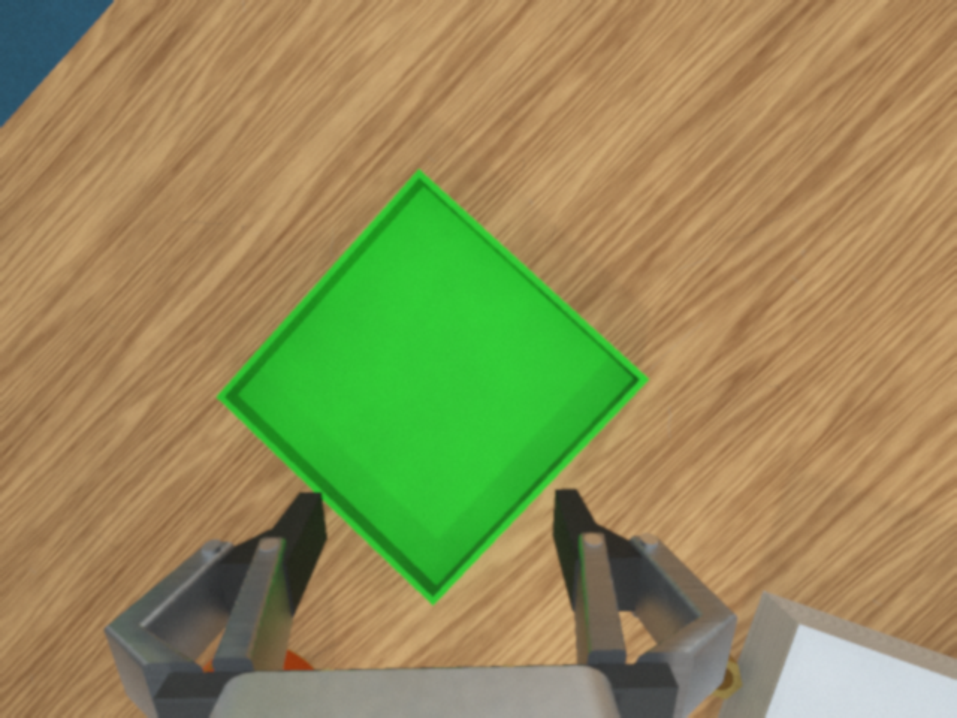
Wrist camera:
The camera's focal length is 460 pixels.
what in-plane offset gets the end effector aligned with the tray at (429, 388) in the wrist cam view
Left: 1.1cm / up: 0.2cm.

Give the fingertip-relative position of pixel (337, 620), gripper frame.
Left: 6.5cm / down: 12.3cm / forward: 7.0cm.

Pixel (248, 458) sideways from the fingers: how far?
Left: 11.4cm.

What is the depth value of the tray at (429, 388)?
25.0cm.

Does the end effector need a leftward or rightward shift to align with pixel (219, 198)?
Left.

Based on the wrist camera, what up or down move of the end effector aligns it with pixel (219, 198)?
Up: 9.9cm.

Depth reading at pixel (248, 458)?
26.0cm.

